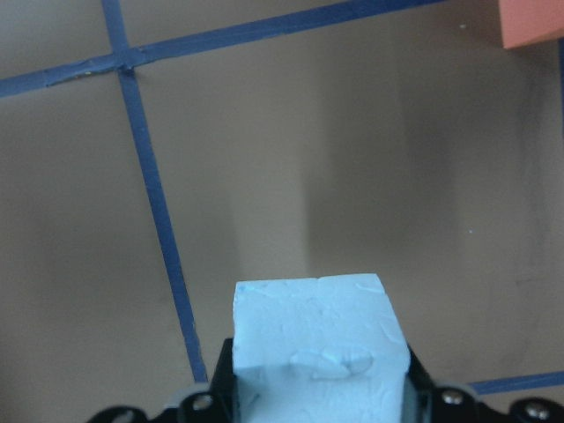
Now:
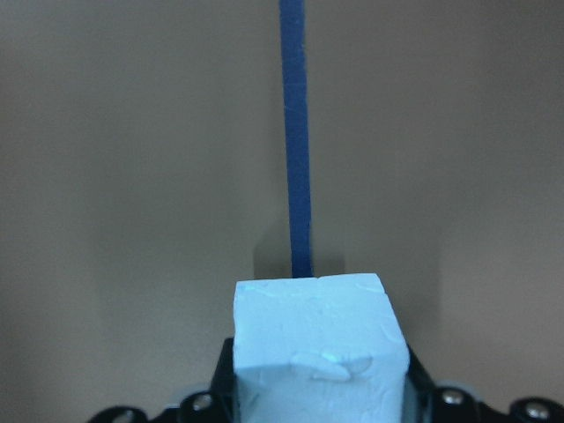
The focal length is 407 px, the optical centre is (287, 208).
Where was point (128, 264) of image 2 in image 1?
[60, 306]
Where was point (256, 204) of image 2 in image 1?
[141, 253]
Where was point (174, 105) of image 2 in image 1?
[74, 192]
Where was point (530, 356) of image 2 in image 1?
hidden
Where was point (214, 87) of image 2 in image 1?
[98, 177]
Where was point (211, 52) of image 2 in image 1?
[92, 154]
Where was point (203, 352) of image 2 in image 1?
[123, 364]
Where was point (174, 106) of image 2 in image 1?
[74, 192]
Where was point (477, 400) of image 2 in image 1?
on the gripper
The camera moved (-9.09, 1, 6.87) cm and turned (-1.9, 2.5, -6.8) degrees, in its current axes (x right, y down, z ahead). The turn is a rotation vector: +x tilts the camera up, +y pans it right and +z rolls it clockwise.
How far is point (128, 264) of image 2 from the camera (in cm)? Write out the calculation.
In image 1: (60, 306)
Lens distortion: small
Corrected for the turn = (60, 306) rotated by (1.9, -2.5, 6.8) degrees = (28, 265)
Parallax in x = 28 − 128 = -100 px
Pixels from centre = 28 − 287 = -259 px
Depth = (focal length × move right − pixels from centre × move ahead) ÷ parallax = (407 × (-9.09) − (-259) × 6.87) ÷ (-100) = (-3699.63 − (-1779.33)) ÷ (-100) = -1920.3 ÷ (-100) = 19.2 cm
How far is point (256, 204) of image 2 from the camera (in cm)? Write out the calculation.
In image 1: (141, 253)
Lens distortion: small
Corrected for the turn = (141, 253) rotated by (1.9, -2.5, 6.8) degrees = (117, 221)
Parallax in x = 117 − 256 = -139 px
Pixels from centre = 117 − 287 = -170 px
Depth = (focal length × move right − pixels from centre × move ahead) ÷ parallax = (407 × (-9.09) − (-170) × 6.87) ÷ (-139) = (-3699.63 − (-1167.9)) ÷ (-139) = -2531.73 ÷ (-139) = 18.2 cm
